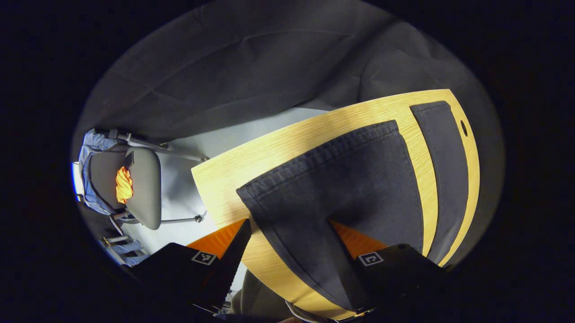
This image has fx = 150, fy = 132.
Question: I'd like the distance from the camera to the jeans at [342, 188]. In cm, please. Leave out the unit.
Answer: 15.6

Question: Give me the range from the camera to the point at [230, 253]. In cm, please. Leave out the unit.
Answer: 8.7

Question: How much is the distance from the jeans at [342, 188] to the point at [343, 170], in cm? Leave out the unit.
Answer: 2.4

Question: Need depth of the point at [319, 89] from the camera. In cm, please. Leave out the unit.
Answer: 70.5

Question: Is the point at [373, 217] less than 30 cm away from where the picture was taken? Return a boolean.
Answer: True

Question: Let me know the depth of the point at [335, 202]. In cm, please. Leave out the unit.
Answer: 15.5

